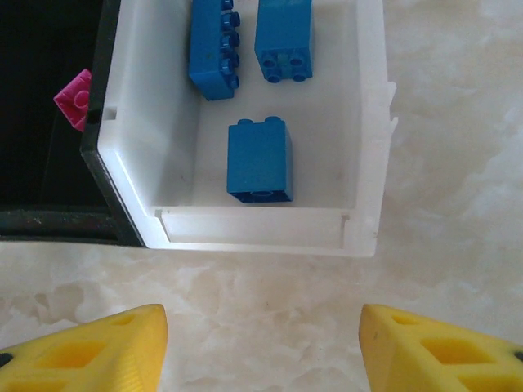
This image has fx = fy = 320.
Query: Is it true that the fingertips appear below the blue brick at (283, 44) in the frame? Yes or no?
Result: Yes
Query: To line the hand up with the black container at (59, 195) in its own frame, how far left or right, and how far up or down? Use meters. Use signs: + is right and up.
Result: (-0.147, -0.026)
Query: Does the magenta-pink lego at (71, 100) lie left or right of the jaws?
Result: left
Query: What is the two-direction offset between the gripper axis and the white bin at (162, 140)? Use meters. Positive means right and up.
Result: (-0.055, 0.024)
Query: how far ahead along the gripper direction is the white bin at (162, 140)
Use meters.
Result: 0.105
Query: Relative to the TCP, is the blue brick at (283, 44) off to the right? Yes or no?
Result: Yes
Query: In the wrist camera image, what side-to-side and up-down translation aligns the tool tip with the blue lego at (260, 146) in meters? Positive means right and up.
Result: (-0.001, 0.023)
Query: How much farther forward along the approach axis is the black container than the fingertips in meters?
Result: 0.142
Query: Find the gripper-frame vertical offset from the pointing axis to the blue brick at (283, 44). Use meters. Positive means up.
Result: 0.073
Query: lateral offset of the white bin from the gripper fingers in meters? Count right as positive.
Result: -0.055
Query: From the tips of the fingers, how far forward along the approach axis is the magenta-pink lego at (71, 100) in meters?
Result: 0.162
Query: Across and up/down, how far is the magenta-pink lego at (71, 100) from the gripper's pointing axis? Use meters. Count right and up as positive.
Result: (-0.133, 0.038)
